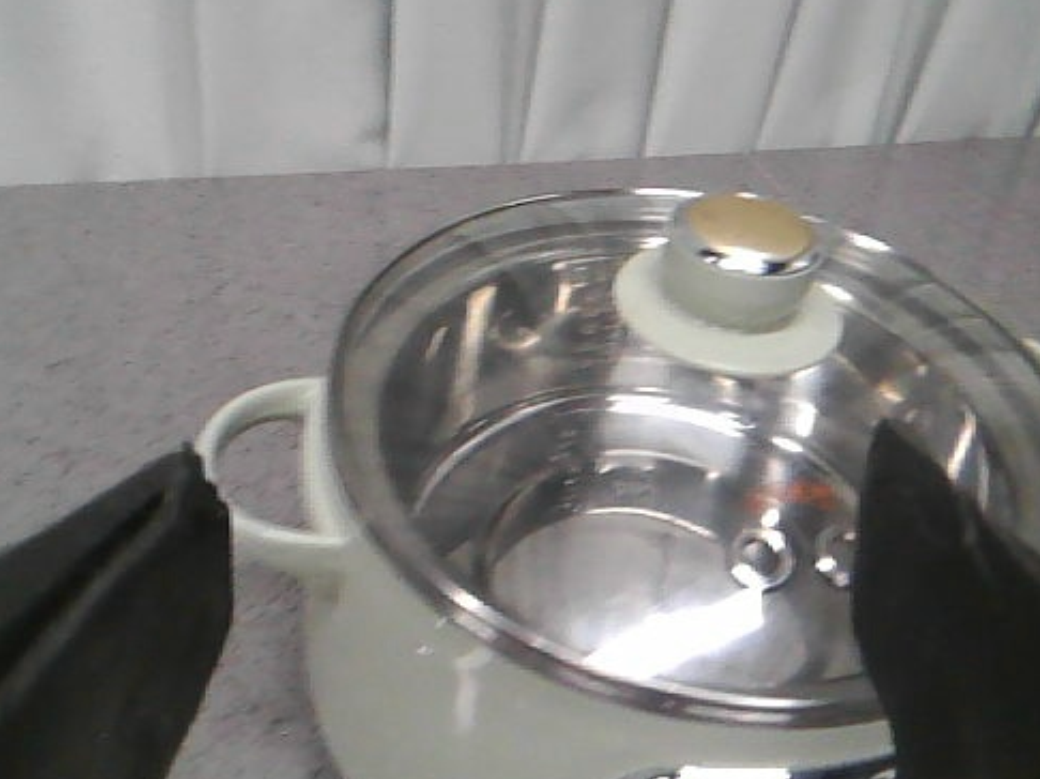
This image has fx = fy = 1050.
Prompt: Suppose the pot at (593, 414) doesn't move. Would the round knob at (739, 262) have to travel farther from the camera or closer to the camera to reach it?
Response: farther

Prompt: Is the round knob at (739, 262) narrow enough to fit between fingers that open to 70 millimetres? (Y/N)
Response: Y.

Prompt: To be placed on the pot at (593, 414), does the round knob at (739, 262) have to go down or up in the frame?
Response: down

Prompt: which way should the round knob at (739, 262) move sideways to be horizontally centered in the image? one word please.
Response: left

